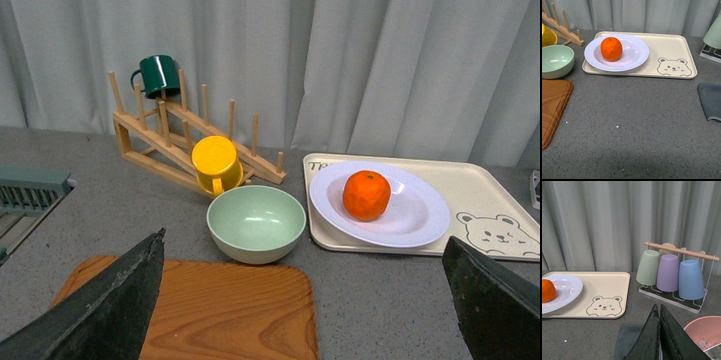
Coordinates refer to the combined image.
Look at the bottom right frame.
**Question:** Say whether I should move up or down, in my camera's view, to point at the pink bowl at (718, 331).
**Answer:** Down, in the camera frame.

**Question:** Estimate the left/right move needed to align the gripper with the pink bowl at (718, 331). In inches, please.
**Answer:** I'd say 7 inches to the right.

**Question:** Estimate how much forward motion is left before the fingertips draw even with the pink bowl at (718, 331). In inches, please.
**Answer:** 6 inches in the pointing direction.

